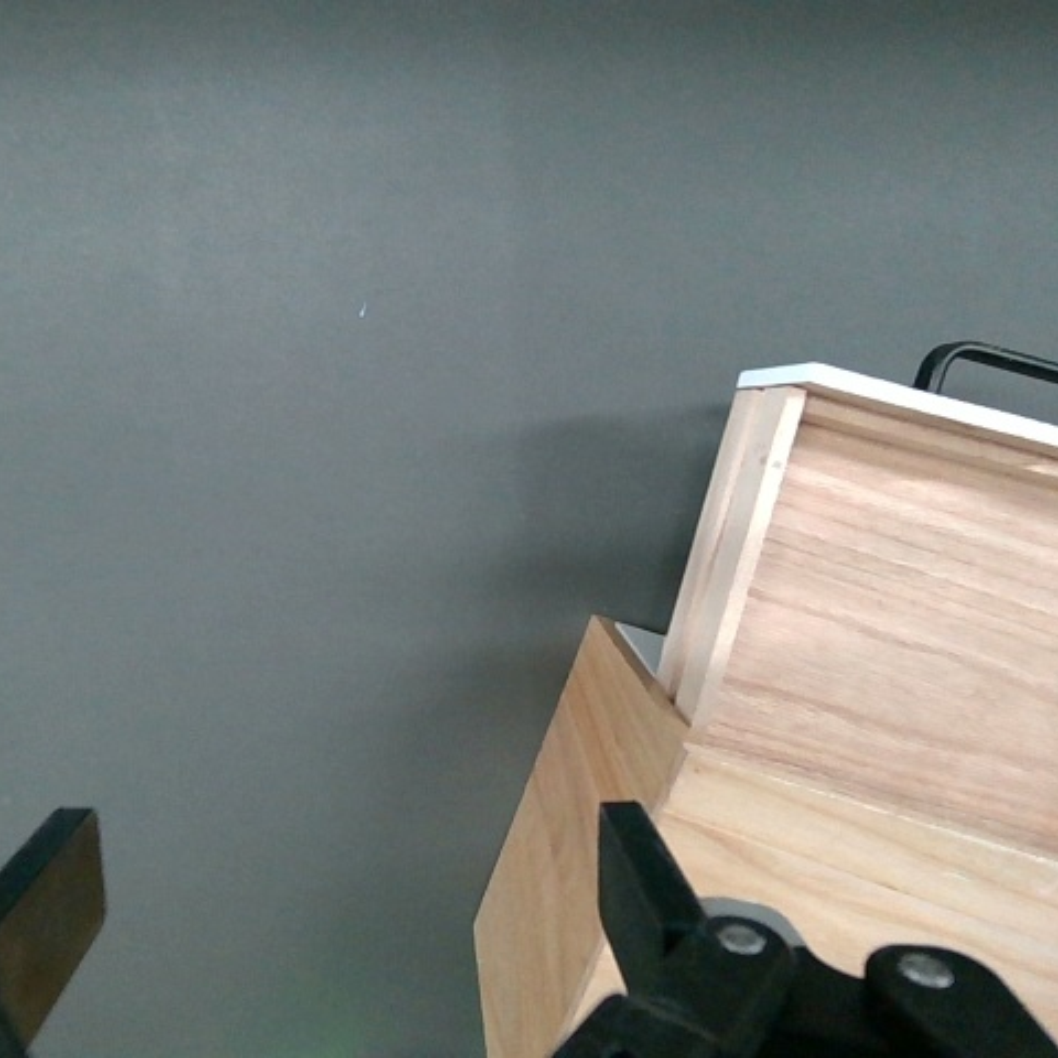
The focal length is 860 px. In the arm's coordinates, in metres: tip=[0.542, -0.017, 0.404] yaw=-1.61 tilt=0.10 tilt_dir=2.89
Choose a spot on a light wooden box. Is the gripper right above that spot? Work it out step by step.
Light wooden box: at (869, 759)
Spot straight below the gripper: (405, 516)
Error right in the picture ≈ 0.260 m
Error up in the picture ≈ -0.124 m
Picture right, in the arm's axes = (cos(yaw), sin(yaw)) = (cos(-1.61), sin(-1.61)) = (-0.039, -0.999)
Picture up, in the arm's axes = (-sin(yaw), cos(yaw)) = (0.999, -0.039)
Move = error right * picture right + error up * picture up = 0.260 * (-0.039, -0.999) + (-0.124) * (0.999, -0.039) = (-0.134, -0.255) m
New position = tip + move = (0.542, -0.017) + (-0.134, -0.255) = (0.408, -0.272) m
Distance to move = sqrt((-0.134)^2 + (-0.255)^2) = 0.288 m
Lined up (within 0.02 m)? 0.288 >= 0.02, so no
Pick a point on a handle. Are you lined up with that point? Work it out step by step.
Handle: at (1001, 358)
Spot straight below the gripper: (405, 516)
Error right in the picture ≈ 0.292 m
Error up in the picture ≈ 0.094 m
Picture right, in the arm's axes = (cos(yaw), sin(yaw)) = (cos(-1.61), sin(-1.61)) = (-0.039, -0.999)
Picture up, in the arm's axes = (-sin(yaw), cos(yaw)) = (0.999, -0.039)
Move = error right * picture right + error up * picture up = 0.292 * (-0.039, -0.999) + 0.094 * (0.999, -0.039) = (0.083, -0.295) m
New position = tip + move = (0.542, -0.017) + (0.083, -0.295) = (0.625, -0.312) m
Distance to move = sqrt(0.083^2 + (-0.295)^2) = 0.306 m
Lined up (within 0.02 m)? 0.306 >= 0.02, so no
